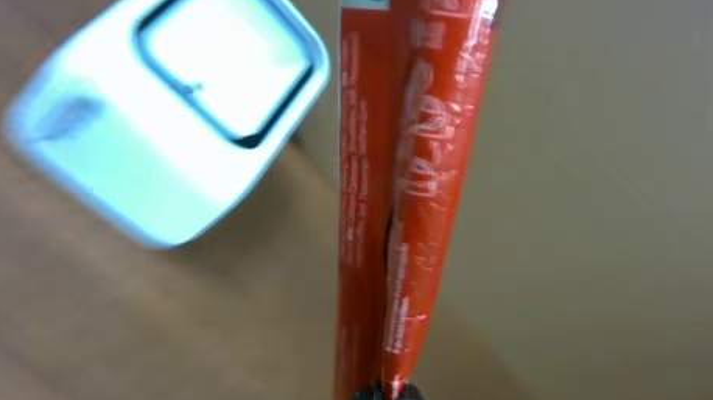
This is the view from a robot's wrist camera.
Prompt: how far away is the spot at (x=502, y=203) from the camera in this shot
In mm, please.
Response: The spot at (x=502, y=203) sits about 376 millimetres away.

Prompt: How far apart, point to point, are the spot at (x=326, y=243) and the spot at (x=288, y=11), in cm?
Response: My estimate is 15.5 centimetres.

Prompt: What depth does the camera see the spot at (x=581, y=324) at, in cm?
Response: Close to 42.6 centimetres.

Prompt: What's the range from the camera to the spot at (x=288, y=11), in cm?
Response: Close to 28.1 centimetres.

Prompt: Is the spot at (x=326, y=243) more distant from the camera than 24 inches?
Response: no

